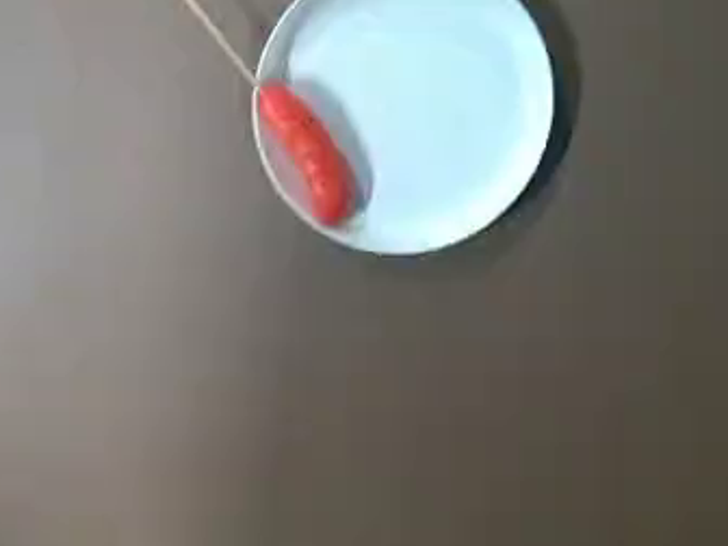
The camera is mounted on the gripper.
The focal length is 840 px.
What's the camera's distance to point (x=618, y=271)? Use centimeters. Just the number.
57.0
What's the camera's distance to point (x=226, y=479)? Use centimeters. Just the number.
64.4
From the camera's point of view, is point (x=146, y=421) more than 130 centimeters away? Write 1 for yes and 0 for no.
0
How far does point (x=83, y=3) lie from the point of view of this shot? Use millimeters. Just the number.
554
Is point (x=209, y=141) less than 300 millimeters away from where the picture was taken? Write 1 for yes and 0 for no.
0
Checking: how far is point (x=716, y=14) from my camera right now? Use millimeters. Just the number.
523
